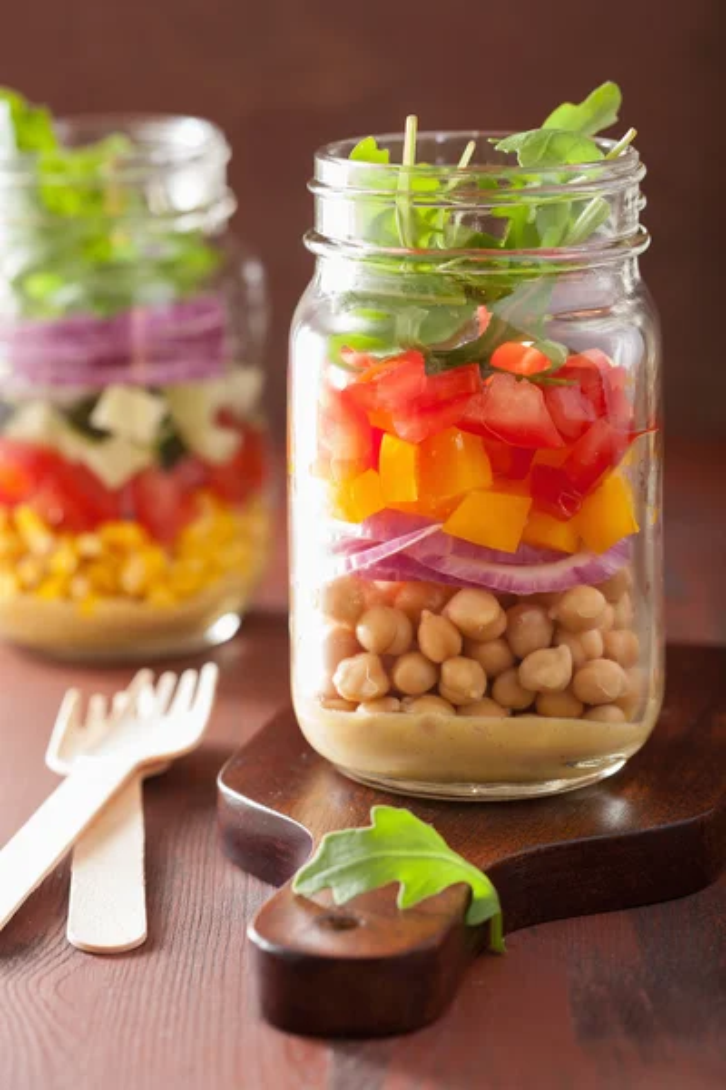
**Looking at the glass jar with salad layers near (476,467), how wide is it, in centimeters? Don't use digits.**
eight centimetres

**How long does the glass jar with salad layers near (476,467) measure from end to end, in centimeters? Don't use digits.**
fourteen centimetres

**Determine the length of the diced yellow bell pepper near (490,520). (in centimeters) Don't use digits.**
two centimetres

